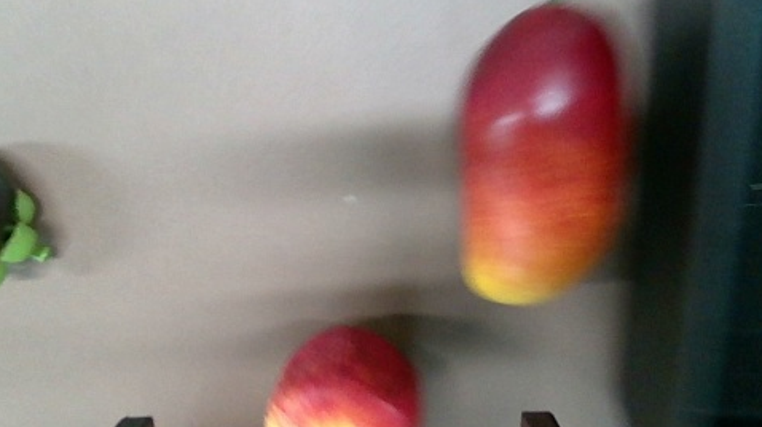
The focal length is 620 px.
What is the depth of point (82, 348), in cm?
31.9
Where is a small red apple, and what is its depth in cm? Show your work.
Location: (341, 418)
Edge pixels: (265, 418), (420, 418)
Size in pixels = 420 − 265 = 155 px
True size ≈ 6.5 cm
Distance = focal length × true size ÷ size in pixels = 620 × 6.5 ÷ 155 = 26.0 cm
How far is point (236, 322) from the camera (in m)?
0.307
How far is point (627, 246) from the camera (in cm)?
27.8
